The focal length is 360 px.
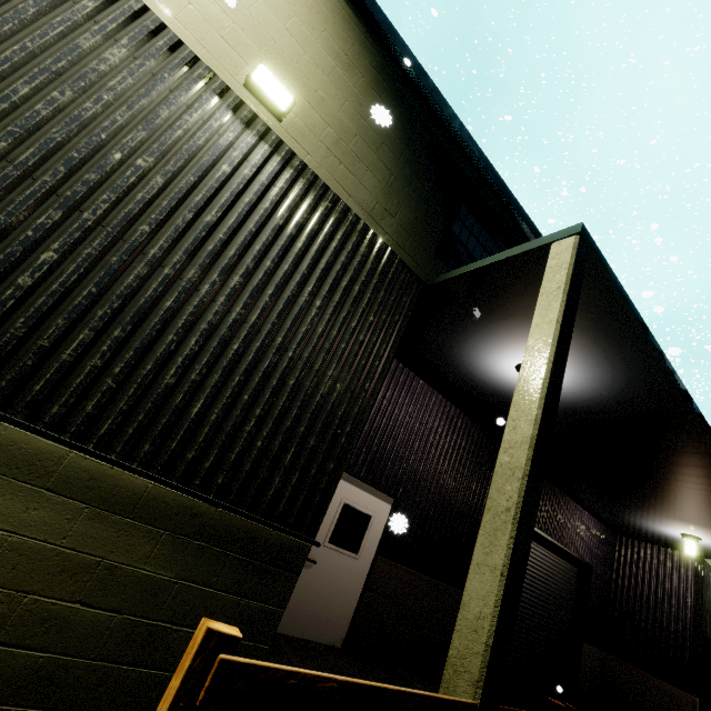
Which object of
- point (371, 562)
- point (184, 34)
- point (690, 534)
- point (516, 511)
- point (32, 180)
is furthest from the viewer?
point (690, 534)

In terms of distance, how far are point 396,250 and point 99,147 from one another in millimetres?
3171

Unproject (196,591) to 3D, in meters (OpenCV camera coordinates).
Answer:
(-1.32, 1.95, 2.94)

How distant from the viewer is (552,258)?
335cm

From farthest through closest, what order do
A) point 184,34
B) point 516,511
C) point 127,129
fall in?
point 184,34 > point 127,129 > point 516,511

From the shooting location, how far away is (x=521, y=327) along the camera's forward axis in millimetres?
4727

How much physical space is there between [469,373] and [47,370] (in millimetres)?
5764

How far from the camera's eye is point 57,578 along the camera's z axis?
246 cm

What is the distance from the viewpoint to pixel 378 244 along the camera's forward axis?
4.49 meters

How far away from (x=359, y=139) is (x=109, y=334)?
12.0 ft

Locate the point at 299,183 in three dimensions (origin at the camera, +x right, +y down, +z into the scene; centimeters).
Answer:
(-62, -189, 392)

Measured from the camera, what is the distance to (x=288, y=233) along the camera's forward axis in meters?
3.77

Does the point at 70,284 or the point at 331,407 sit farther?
the point at 331,407

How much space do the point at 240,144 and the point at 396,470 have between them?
227 inches

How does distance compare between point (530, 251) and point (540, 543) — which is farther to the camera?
point (540, 543)

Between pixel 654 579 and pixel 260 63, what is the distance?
15.6 metres

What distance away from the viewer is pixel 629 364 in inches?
178

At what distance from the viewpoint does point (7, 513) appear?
235 centimetres

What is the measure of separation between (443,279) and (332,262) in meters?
1.48

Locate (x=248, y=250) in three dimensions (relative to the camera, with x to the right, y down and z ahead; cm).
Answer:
(-106, -103, 350)

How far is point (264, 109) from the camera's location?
377 centimetres

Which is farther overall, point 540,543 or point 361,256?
point 540,543

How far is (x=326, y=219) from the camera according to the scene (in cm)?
407
